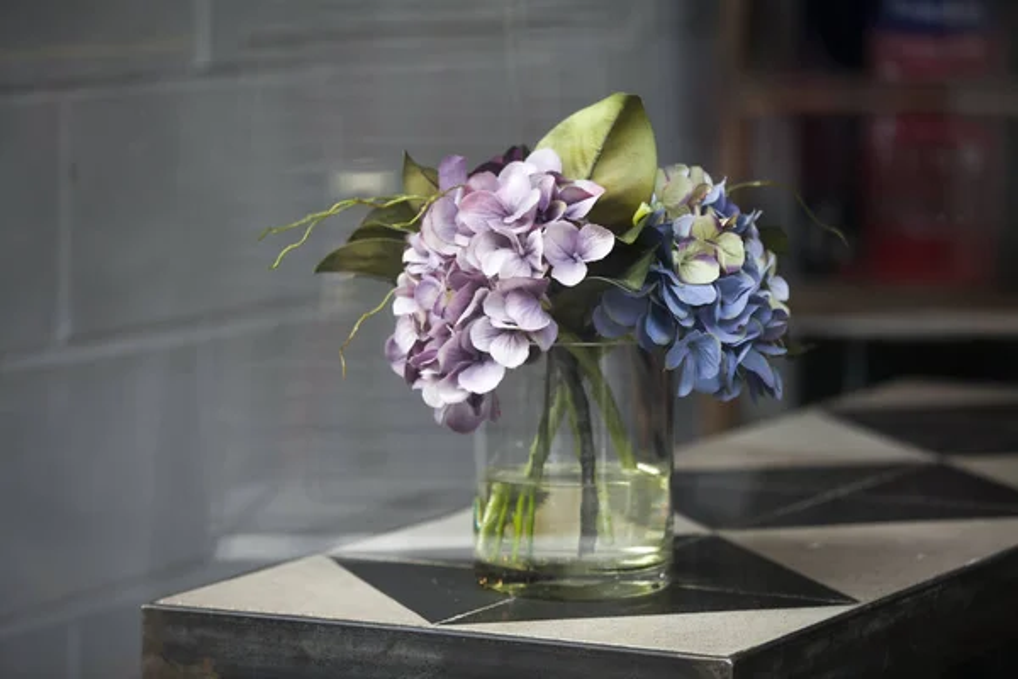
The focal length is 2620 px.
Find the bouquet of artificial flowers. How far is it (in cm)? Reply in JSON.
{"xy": [569, 267], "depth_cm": 144.0}
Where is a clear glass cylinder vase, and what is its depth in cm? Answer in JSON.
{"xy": [579, 476], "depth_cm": 152.2}
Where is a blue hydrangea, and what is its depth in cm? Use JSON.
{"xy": [704, 292], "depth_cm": 146.6}
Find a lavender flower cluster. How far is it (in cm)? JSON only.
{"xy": [487, 279], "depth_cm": 145.4}
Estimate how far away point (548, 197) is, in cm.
145.2
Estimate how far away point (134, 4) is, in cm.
187.8
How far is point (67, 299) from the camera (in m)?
1.833
